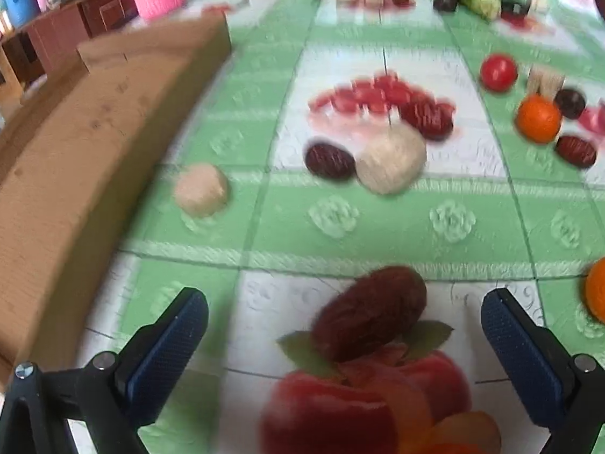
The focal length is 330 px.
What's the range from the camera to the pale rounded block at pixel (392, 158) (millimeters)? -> roughly 149 millimeters
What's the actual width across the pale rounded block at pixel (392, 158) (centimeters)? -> roughly 3.7 centimeters
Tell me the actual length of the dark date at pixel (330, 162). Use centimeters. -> roughly 2.8 centimeters
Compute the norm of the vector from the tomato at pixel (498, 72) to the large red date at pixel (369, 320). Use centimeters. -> roughly 18.9 centimeters
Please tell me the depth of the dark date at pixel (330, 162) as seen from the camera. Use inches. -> roughly 6.3 inches
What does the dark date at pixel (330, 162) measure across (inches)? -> roughly 0.7 inches
